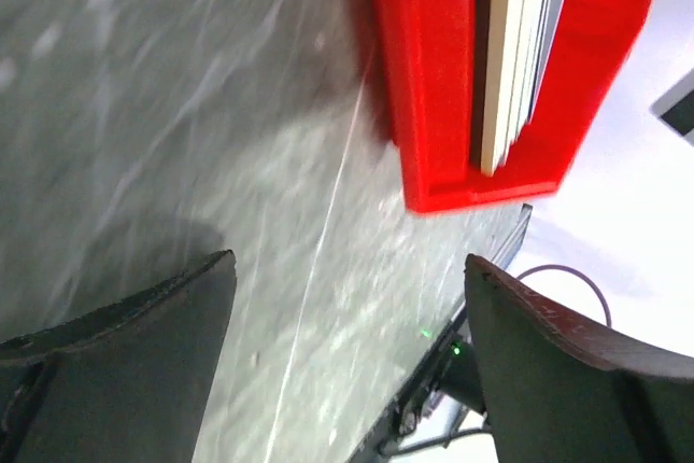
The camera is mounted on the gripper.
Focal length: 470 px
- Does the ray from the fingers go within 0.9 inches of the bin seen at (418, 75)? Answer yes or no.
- No.
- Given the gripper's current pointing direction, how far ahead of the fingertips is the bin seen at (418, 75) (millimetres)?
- 50 millimetres.
